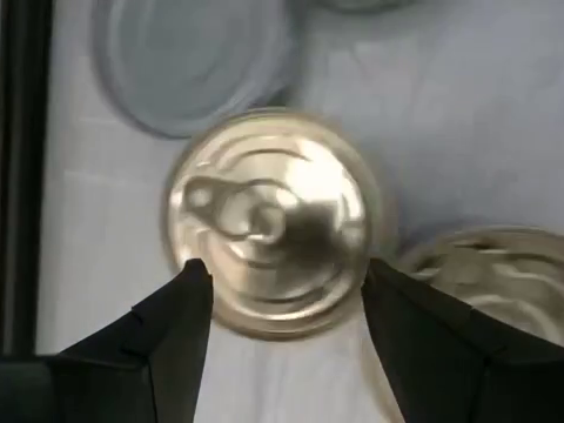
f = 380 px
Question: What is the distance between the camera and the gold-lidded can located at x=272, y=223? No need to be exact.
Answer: 0.13 m

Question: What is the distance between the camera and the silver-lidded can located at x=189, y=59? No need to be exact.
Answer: 0.15 m

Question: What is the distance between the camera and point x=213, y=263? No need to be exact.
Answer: 0.13 m

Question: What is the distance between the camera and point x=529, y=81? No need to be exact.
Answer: 0.15 m

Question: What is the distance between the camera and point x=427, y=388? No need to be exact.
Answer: 0.07 m

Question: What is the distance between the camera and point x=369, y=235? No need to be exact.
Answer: 0.12 m

